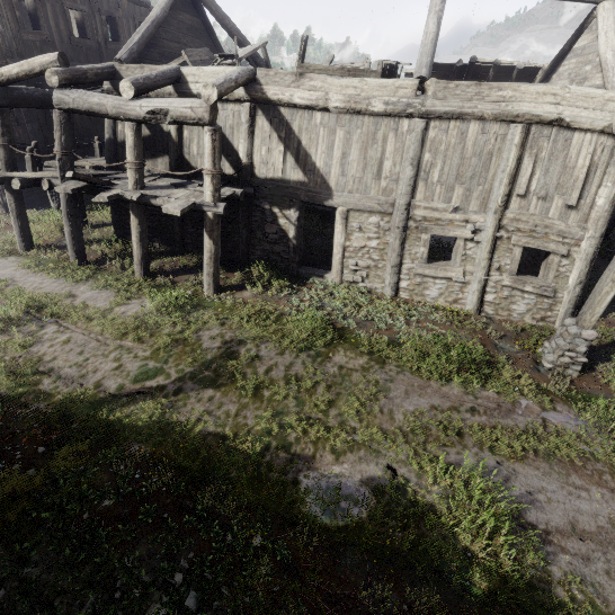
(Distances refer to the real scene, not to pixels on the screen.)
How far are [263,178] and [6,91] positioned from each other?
7.54m

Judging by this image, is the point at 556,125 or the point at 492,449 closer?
the point at 492,449

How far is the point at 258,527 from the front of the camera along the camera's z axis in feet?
17.6

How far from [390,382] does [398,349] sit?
1317 millimetres

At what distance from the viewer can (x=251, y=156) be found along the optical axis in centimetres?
1076

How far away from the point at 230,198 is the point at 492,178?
7.23 meters

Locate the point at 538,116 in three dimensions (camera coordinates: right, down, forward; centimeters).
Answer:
(552, -456, 876)

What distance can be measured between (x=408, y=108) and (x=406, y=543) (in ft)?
31.2

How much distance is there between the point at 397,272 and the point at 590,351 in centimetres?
560

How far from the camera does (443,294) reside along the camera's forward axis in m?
11.2

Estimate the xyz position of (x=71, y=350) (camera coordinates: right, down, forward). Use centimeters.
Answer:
(-525, 96, 785)

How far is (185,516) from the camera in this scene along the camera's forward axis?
5.39m

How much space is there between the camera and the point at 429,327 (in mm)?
10127

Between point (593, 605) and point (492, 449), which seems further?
point (492, 449)

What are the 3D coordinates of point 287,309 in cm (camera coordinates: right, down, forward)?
(-57, 5, 1026)

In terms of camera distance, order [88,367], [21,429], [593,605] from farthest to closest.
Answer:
1. [88,367]
2. [21,429]
3. [593,605]

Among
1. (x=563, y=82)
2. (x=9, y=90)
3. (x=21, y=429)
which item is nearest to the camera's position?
(x=21, y=429)

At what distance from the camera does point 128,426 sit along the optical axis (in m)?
6.44

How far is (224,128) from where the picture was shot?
1062cm

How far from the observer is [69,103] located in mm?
9113

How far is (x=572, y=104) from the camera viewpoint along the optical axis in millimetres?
8581

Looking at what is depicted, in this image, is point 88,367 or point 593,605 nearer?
point 593,605

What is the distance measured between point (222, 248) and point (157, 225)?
254 centimetres
